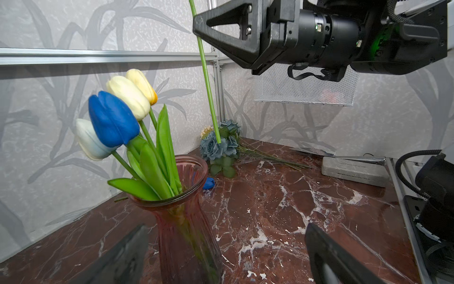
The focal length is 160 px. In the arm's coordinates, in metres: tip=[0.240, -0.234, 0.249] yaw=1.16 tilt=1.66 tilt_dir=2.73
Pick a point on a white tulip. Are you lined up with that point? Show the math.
White tulip: pixel (97, 151)
Where the gripper would land if lowered straight down: below the picture
Gap right in the picture: about -0.133 m
Gap up in the picture: about 0.080 m
Picture right, in the arm's axes = (cos(yaw), sin(yaw)) = (cos(1.16), sin(1.16)) = (0.399, 0.917)
Picture up, in the arm's axes = (-sin(yaw), cos(yaw)) = (-0.917, 0.399)
Move = gap right * picture right + gap up * picture up = -0.133 * (0.399, 0.917) + 0.080 * (-0.917, 0.399) = (-0.126, -0.090) m
Target = tip + move = (0.240, -0.234) + (-0.126, -0.090) = (0.114, -0.324) m
Distance to move = sqrt((-0.126)^2 + (-0.090)^2) = 0.155 m
Lined up (within 0.02 m)? 0.155 >= 0.02, so no
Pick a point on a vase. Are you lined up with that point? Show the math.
Vase: pixel (189, 252)
Where the gripper would land if lowered straight down: below the picture
Gap right in the picture: about -0.062 m
Gap up in the picture: about 0.080 m
Picture right, in the arm's axes = (cos(yaw), sin(yaw)) = (cos(1.16), sin(1.16)) = (0.399, 0.917)
Picture up, in the arm's axes = (-sin(yaw), cos(yaw)) = (-0.917, 0.399)
Move = gap right * picture right + gap up * picture up = -0.062 * (0.399, 0.917) + 0.080 * (-0.917, 0.399) = (-0.098, -0.025) m
Target = tip + move = (0.240, -0.234) + (-0.098, -0.025) = (0.142, -0.259) m
Distance to move = sqrt((-0.098)^2 + (-0.025)^2) = 0.101 m
Lined up (within 0.02 m)? 0.101 >= 0.02, so no
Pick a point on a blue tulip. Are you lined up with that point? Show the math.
Blue tulip: pixel (115, 125)
Where the gripper would land if lowered straight down: below the picture
Gap right in the picture: about -0.083 m
Gap up in the picture: about 0.051 m
Picture right, in the arm's axes = (cos(yaw), sin(yaw)) = (cos(1.16), sin(1.16)) = (0.399, 0.917)
Picture up, in the arm's axes = (-sin(yaw), cos(yaw)) = (-0.917, 0.399)
Move = gap right * picture right + gap up * picture up = -0.083 * (0.399, 0.917) + 0.051 * (-0.917, 0.399) = (-0.080, -0.056) m
Target = tip + move = (0.240, -0.234) + (-0.080, -0.056) = (0.160, -0.290) m
Distance to move = sqrt((-0.080)^2 + (-0.056)^2) = 0.098 m
Lined up (within 0.02 m)? 0.098 >= 0.02, so no
